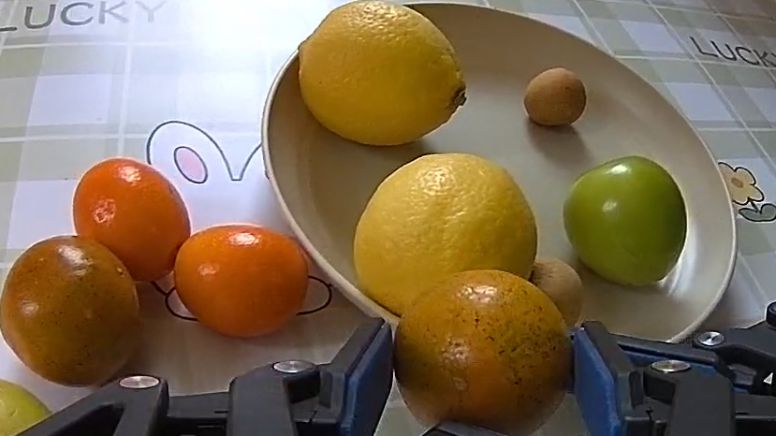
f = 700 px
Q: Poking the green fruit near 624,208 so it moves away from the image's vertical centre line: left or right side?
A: left
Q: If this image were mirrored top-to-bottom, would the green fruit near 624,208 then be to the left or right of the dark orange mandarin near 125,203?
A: right
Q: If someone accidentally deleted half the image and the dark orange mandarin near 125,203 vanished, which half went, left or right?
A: left
